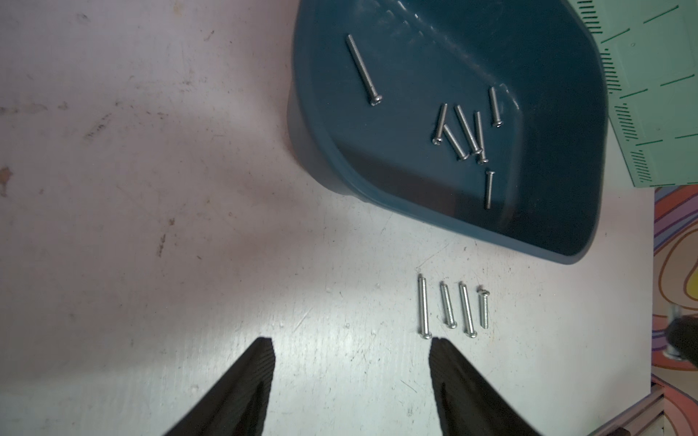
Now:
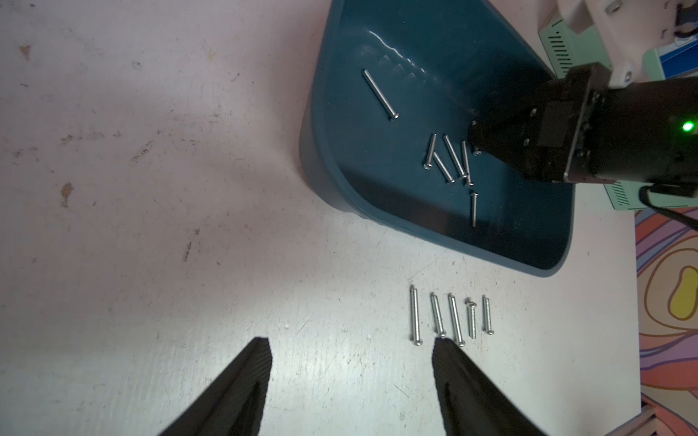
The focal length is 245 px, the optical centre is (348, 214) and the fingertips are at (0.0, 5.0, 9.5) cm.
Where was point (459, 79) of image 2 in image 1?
[475, 38]
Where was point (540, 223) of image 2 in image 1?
[562, 203]
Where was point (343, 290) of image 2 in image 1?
[344, 283]
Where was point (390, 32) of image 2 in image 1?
out of view
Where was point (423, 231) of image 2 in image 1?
[432, 215]
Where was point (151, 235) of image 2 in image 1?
[115, 227]
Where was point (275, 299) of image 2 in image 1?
[267, 296]
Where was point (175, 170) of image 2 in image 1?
[140, 150]
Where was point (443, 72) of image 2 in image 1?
[456, 29]
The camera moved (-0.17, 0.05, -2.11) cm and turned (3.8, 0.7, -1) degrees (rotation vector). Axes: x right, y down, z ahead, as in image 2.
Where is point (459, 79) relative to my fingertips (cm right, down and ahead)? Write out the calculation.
Match in image 1: (475, 38)
Lens distortion: small
Corrected for the turn = (475, 38) rotated by (-3.8, -0.7, 1) degrees = (469, 65)
Disparity in y = 65 - 79 = -14 px
Pixels from centre = 65 - 214 = -149 px
Depth = (focal length · move down - pixels from centre · move ahead) / disparity = (245 · 0.05 - (-149) · (-2.11)) / (-14) = (12.25 - 314.39) / (-14) = -302.14 / (-14) = 21.6 cm
Right of the camera ≈ 9.8 cm
Down from the camera ≈ -11.2 cm
Offset = (right, down, depth) - fingertips = (9.8, -11.2, 21.6) - (0.0, 5.0, 9.5) = (9.8, -16.2, 12.1) cm
Would the fingertips close on that exact spot? no
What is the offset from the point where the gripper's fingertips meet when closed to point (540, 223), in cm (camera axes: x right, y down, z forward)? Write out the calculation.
Match in image 1: (562, 203)
Lens distortion: small
Corrected for the turn = (562, 203) rotated by (-3.8, -0.7, 1) degrees = (557, 223)
Disparity in x = 557 - 540 = 17 px
Pixels from centre = 557 - 348 = 209 px
Depth = (focal length · move right - pixels from centre · move ahead) / disparity = (245 · (-0.17) - 209 · (-2.11)) / 17 = (-41.65 - (-440.99)) / 17 = 399.34 / 17 = 23.5 cm
Right of the camera = (x - centre x) · depth / focal length = (540 - 348) · 23.5 / 245 = 18.4 cm
Down from the camera = (y - centre y) · depth / focal length = (223 - 214) · 23.5 / 245 = 0.9 cm
Offset = (right, down, depth) - fingertips = (18.4, 0.9, 23.5) - (0.0, 5.0, 9.5) = (18.4, -4.1, 14.0) cm
Would the fingertips close on that exact spot? no
